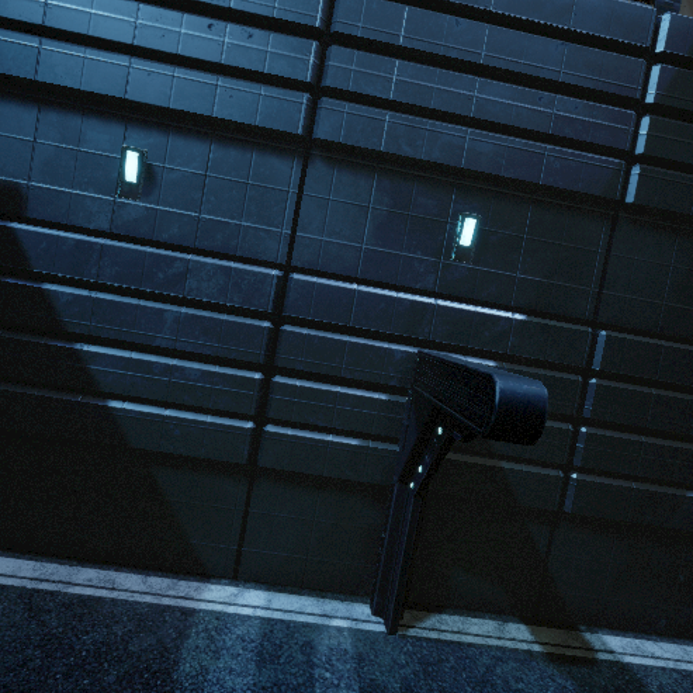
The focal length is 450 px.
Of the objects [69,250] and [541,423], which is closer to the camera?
[541,423]

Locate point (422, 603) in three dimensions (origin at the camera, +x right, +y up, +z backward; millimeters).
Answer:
(1488, -5088, -9016)

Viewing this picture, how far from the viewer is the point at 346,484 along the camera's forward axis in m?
8.63

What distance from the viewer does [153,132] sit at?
788cm

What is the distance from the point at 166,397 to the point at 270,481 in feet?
8.12

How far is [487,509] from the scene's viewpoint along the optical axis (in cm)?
891

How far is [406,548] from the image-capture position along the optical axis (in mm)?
7841

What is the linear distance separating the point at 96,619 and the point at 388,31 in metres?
10.9

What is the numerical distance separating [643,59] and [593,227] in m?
3.15

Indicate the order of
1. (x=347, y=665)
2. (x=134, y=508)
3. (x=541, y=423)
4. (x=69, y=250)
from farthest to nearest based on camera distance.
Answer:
(x=134, y=508)
(x=69, y=250)
(x=347, y=665)
(x=541, y=423)

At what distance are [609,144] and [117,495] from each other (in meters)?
11.2

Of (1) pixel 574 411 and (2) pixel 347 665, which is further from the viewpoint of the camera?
(1) pixel 574 411

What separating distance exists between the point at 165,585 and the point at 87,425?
10.5 feet

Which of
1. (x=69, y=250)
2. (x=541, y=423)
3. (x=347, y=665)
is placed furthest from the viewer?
(x=69, y=250)

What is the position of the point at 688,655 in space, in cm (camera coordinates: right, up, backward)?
(662, -600, -897)

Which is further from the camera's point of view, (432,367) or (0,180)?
(0,180)

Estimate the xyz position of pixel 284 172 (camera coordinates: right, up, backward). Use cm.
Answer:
(-114, 318, -813)

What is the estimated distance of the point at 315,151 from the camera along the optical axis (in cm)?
815

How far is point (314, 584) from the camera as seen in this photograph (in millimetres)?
8704

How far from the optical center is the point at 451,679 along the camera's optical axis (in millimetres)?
7165

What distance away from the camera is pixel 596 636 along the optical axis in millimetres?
9044

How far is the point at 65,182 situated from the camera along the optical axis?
7812mm

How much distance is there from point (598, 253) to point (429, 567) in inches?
271
